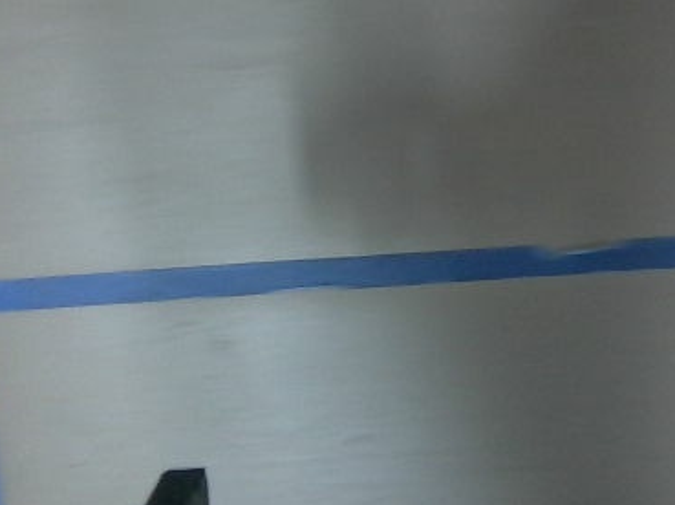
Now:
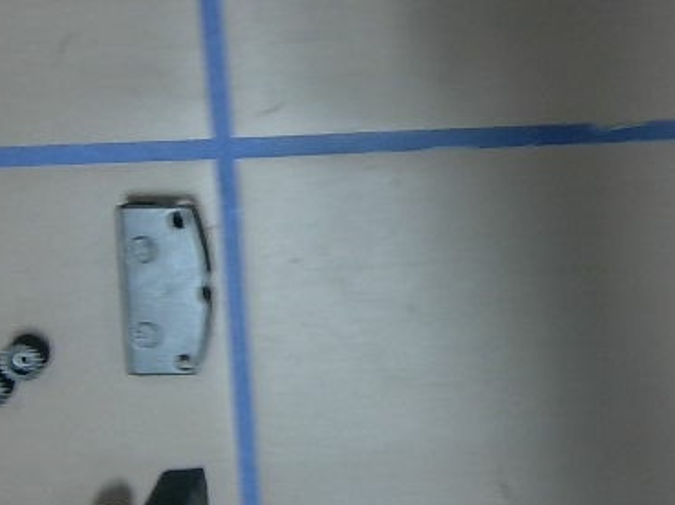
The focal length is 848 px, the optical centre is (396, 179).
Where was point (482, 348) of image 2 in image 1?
out of view
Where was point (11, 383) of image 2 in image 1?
out of view
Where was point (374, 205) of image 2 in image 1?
[199, 380]
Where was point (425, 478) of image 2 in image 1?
out of view
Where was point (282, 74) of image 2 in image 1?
[33, 179]
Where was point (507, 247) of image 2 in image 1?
[415, 437]
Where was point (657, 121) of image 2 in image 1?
[646, 241]
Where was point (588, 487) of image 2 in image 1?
out of view
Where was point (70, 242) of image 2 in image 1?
out of view
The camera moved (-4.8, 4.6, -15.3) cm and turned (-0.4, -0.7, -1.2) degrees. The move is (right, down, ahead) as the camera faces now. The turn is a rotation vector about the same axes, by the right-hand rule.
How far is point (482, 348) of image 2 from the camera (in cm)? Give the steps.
Same point in image 1: out of view, so can't triangulate
Depth by eye ≈ 43.4 cm
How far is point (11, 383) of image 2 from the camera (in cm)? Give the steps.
Same point in image 1: out of view, so can't triangulate
Depth by eye ≈ 43.4 cm
